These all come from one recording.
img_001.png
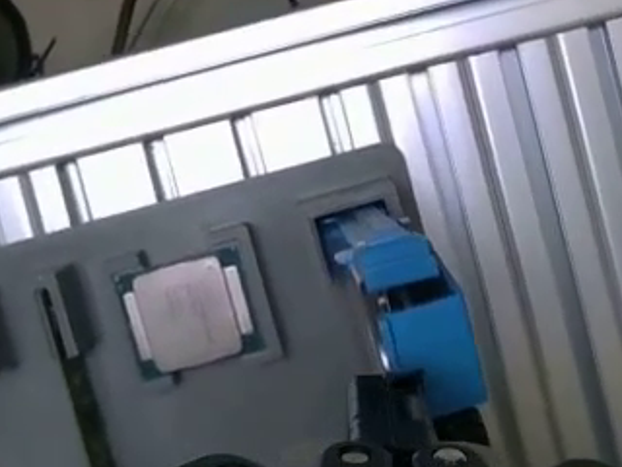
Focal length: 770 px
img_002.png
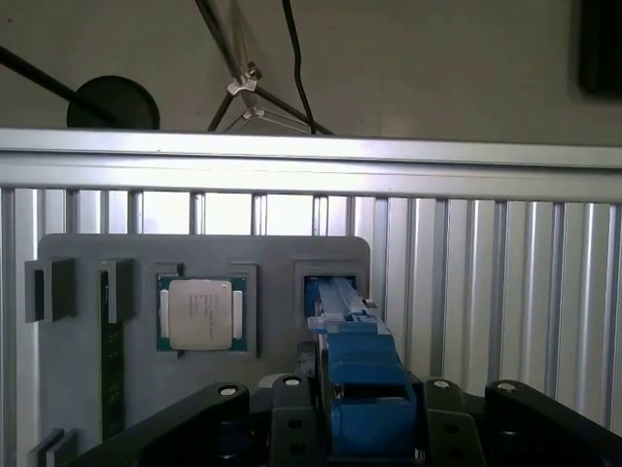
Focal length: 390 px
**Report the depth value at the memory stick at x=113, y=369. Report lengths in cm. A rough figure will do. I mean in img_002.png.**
23 cm

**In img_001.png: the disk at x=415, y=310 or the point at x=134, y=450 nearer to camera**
the disk at x=415, y=310

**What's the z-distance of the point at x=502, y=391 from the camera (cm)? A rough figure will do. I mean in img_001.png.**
34 cm

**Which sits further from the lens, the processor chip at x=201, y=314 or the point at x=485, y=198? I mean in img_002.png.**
the point at x=485, y=198

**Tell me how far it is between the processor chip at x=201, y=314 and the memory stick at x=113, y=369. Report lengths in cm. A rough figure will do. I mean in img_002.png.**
6 cm

